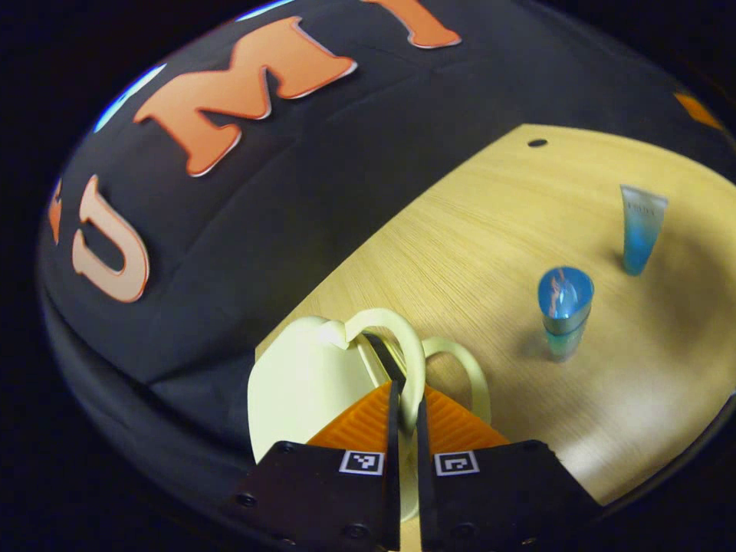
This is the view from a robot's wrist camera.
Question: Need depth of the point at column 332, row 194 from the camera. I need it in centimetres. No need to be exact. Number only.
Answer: 44

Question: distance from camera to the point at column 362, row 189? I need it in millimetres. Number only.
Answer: 459

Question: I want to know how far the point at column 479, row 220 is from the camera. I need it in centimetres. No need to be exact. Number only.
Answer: 37

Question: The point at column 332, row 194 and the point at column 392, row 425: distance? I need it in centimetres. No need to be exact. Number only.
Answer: 44

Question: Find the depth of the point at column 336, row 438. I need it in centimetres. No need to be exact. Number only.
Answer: 8

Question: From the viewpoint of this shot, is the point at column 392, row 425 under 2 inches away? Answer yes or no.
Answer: No.

